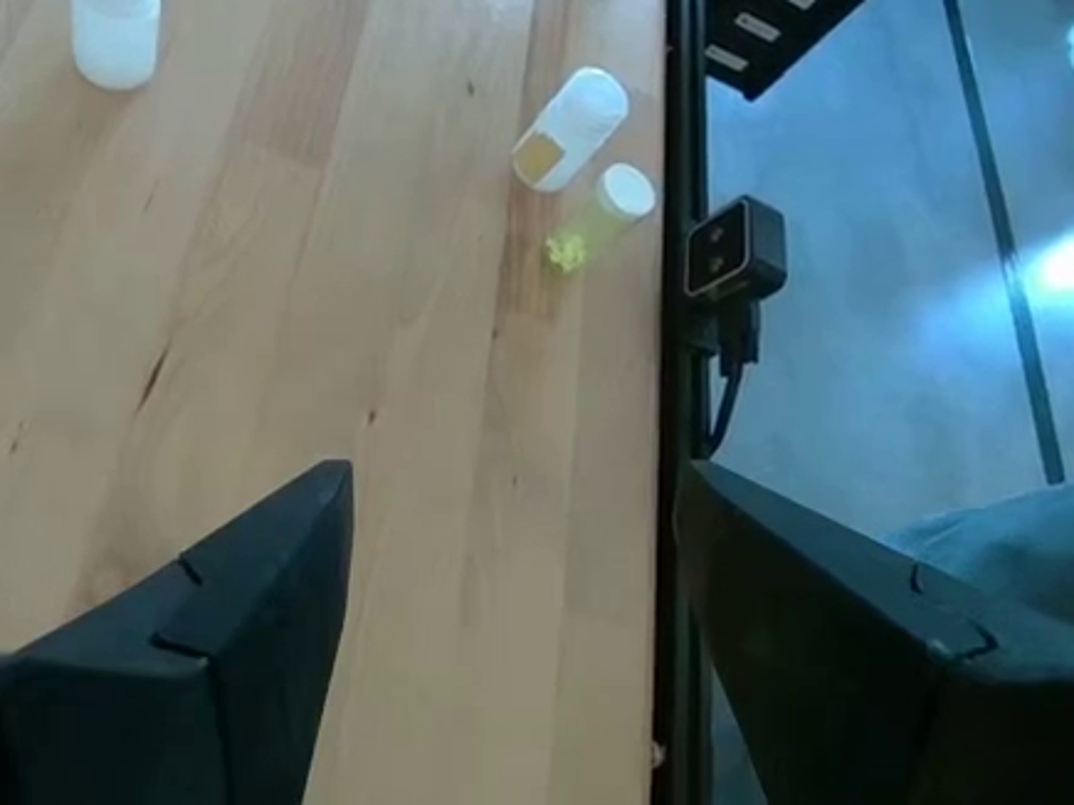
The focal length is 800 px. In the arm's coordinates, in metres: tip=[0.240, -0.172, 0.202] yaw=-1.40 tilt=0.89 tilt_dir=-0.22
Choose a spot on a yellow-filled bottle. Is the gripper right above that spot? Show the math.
Yellow-filled bottle: at (603, 216)
Going straight down, the gripper lands at: (215, 661)
Offset right in the image ≈ 0.136 m
Offset up in the image ≈ 0.191 m
Image right, in the arm's axes = (cos(yaw), sin(yaw)) = (cos(-1.40), sin(-1.40)) = (0.170, -0.985)
Image up, in the arm's axes = (-sin(yaw), cos(yaw)) = (0.985, 0.170)
Move = offset right × image right + offset up × image up = 0.136 × (0.170, -0.985) + 0.191 × (0.985, 0.170) = (0.211, -0.101) m
New position = tip + move = (0.240, -0.172) + (0.211, -0.101) = (0.451, -0.273) m
Length of the move = √(0.211² + (-0.101)²) = 0.234 m
Lined up (within 0.02 m)? 0.234 ≥ 0.02, so no
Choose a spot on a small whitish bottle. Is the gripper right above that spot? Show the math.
Small whitish bottle: at (117, 6)
Going straight down, the gripper lands at: (215, 661)
Offset right in the image ≈ -0.078 m
Offset up in the image ≈ 0.230 m
Image right, in the arm's axes = (cos(yaw), sin(yaw)) = (cos(-1.40), sin(-1.40)) = (0.170, -0.985)
Image up, in the arm's axes = (-sin(yaw), cos(yaw)) = (0.985, 0.170)
Move = offset right × image right + offset up × image up = -0.078 × (0.170, -0.985) + 0.230 × (0.985, 0.170) = (0.213, 0.116) m
New position = tip + move = (0.240, -0.172) + (0.213, 0.116) = (0.453, -0.056) m
Length of the move = √(0.213² + 0.116²) = 0.243 m
Lined up (within 0.02 m)? 0.243 ≥ 0.02, so no
